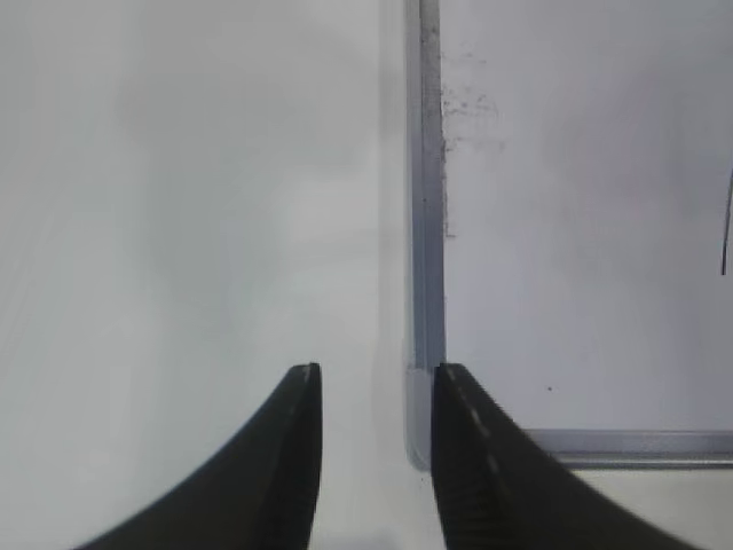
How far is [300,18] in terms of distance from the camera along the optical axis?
32.5cm

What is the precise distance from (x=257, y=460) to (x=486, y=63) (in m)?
0.291

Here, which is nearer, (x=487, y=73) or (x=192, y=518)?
(x=192, y=518)

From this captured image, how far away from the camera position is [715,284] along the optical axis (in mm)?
302

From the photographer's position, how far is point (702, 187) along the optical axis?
31.3cm

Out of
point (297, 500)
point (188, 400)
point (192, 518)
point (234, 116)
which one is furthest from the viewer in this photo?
point (234, 116)

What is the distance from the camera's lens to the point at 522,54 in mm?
325

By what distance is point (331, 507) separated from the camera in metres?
0.271

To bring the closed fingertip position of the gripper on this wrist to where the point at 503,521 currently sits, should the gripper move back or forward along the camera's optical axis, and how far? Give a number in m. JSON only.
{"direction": "back", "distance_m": 0.054}

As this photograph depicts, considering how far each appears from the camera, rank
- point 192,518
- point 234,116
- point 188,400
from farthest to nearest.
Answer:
1. point 234,116
2. point 188,400
3. point 192,518

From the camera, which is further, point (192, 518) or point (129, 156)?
point (129, 156)

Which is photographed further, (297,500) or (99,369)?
(99,369)

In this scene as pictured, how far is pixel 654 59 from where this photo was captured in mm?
328

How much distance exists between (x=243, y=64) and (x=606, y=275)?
0.751 ft

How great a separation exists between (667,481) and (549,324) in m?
0.094

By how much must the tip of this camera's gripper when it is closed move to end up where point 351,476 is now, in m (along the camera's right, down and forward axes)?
(-0.010, 0.075, 0.154)

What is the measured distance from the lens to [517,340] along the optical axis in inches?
11.44

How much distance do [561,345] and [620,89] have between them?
15.0 centimetres

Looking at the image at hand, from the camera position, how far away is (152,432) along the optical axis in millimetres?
274

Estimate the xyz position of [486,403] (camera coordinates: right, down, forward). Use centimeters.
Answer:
(2.1, 2.6, 9.8)

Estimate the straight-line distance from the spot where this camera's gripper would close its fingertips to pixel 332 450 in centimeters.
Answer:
16.9

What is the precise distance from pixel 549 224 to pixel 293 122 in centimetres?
15.0

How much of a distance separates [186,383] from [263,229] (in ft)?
0.283

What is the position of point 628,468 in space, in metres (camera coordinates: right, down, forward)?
(0.129, 0.105, 0.281)

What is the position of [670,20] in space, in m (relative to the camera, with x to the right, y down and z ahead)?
(0.179, -0.138, 0.334)

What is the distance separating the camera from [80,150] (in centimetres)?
30.1

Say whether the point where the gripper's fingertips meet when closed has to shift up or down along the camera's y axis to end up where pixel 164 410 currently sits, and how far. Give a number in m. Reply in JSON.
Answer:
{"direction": "down", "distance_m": 0.044}
